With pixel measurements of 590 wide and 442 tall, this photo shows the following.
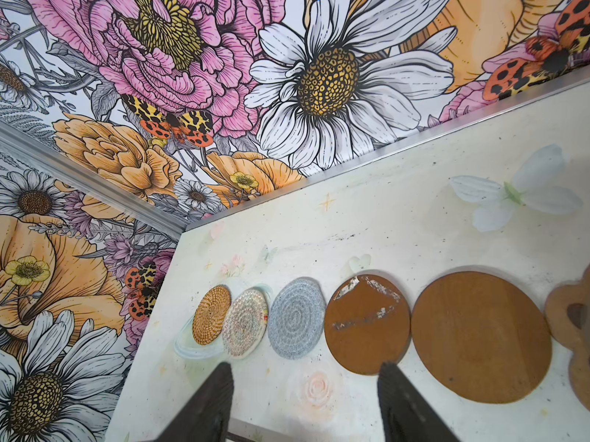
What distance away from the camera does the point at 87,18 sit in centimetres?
36.0

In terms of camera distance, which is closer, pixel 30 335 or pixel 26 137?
pixel 30 335

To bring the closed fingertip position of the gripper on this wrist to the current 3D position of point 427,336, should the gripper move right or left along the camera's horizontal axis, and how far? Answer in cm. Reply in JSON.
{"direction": "right", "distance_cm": 13.3}

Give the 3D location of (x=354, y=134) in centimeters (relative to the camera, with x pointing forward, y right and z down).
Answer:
(43.4, 10.3, -13.9)

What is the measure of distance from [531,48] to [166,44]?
18.42 inches

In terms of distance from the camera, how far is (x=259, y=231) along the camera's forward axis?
531 mm

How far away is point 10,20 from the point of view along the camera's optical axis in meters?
0.383

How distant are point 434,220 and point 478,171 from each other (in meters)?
0.077

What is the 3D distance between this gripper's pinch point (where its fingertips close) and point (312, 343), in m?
0.254

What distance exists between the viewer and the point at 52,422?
0.525 meters

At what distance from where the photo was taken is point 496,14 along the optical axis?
276 millimetres

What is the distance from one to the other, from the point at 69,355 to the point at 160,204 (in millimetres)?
393

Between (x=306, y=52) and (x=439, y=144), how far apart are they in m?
0.221

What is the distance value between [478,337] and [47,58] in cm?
68.7

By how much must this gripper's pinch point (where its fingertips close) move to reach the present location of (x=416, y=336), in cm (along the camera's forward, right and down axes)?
(15.8, 12.5, 5.8)

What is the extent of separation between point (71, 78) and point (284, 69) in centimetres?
36.7

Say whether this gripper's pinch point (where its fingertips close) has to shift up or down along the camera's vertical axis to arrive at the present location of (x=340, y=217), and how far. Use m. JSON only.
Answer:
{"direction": "up", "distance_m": 0.060}

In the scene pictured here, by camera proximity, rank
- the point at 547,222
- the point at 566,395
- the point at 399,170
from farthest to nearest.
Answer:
the point at 399,170
the point at 547,222
the point at 566,395

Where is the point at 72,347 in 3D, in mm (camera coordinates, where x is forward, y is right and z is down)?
(578, -510, 272)

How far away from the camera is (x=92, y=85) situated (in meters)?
0.446

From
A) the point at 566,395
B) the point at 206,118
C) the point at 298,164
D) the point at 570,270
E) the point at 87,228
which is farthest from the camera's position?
the point at 87,228

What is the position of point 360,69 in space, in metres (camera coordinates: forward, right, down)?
(0.346, 0.091, -0.193)

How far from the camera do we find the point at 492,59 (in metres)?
0.310

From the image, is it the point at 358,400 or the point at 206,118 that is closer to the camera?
the point at 358,400

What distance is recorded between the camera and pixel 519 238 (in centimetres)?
24.4

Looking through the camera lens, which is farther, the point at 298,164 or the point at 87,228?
the point at 87,228

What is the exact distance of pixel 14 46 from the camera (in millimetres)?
413
